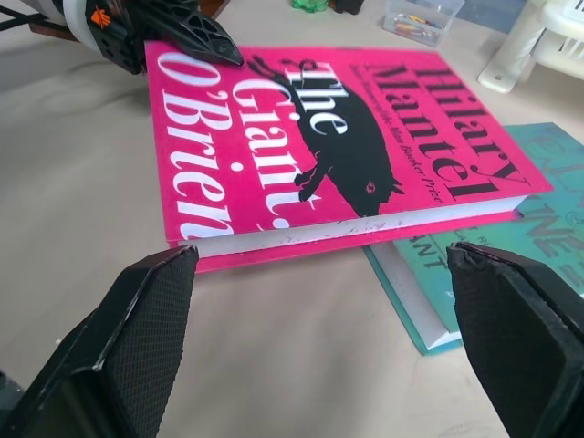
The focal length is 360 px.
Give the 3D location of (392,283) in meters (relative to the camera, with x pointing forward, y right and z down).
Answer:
(0.227, 0.068, 0.041)

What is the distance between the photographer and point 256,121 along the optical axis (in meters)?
0.216

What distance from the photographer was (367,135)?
226 millimetres

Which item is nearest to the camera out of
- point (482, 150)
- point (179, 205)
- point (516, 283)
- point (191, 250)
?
point (516, 283)

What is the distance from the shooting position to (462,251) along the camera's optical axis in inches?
3.66

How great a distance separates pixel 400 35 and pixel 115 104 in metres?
0.409

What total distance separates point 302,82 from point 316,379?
188 millimetres

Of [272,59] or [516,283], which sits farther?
[272,59]

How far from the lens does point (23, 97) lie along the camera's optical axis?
0.986 feet

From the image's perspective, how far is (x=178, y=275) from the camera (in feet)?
0.288

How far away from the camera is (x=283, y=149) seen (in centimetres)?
20.6

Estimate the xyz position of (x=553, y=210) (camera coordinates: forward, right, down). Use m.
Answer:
(0.258, 0.196, -0.006)

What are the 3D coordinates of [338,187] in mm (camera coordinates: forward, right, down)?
(196, 29, -17)

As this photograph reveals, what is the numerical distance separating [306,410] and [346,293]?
73mm

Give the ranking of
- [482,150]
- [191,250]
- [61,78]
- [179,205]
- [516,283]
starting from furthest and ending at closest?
1. [61,78]
2. [482,150]
3. [179,205]
4. [191,250]
5. [516,283]

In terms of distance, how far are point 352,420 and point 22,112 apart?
1.075ft

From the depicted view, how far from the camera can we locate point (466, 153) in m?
0.232

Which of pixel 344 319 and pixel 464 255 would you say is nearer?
pixel 464 255

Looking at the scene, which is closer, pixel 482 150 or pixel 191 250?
pixel 191 250

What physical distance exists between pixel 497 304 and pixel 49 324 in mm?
203

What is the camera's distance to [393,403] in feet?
0.596

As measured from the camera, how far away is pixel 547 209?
0.258m
